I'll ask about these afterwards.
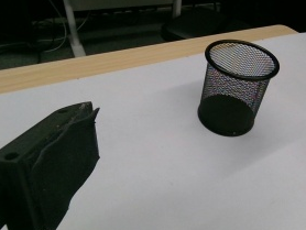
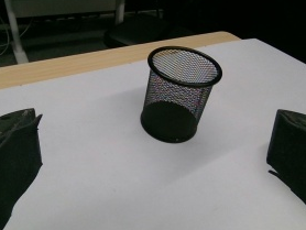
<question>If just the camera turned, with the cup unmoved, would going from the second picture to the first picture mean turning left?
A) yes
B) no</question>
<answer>A) yes</answer>
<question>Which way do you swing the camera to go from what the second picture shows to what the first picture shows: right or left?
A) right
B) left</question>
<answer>B) left</answer>
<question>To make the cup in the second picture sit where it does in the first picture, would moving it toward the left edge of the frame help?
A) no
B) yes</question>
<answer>A) no</answer>
